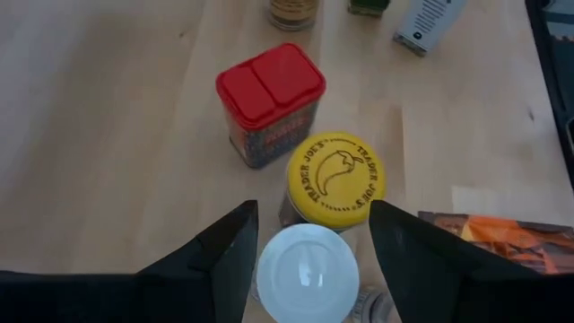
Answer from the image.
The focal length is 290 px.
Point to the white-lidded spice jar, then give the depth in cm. (308, 274), 12 centimetres
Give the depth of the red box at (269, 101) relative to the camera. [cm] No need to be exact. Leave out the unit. 18
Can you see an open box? no
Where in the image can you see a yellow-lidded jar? (335, 178)
